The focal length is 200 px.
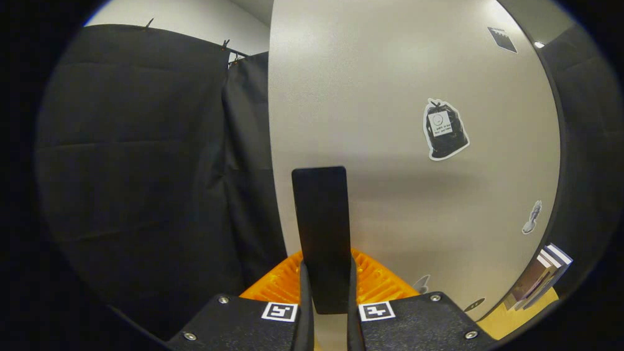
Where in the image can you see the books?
(542, 281)

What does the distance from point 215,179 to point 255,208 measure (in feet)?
0.873

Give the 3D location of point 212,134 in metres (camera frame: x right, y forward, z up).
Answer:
(-0.540, 0.988, 0.245)

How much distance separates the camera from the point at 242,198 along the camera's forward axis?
994 mm

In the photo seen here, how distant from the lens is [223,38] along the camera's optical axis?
1.279 metres

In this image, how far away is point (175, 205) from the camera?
30.94 inches

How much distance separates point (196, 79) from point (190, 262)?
3.629 ft

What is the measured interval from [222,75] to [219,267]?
1.272 meters

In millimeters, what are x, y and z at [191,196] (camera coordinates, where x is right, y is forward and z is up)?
(-585, 862, -122)

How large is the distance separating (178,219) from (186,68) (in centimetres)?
91.2

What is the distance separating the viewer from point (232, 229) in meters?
0.993

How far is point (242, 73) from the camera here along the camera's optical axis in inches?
43.35

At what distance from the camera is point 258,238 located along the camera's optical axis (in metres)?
0.975

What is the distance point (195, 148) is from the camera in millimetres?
911

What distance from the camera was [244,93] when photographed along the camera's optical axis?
1057 mm

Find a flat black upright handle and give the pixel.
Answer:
[321, 231]

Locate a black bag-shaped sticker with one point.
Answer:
(445, 129)
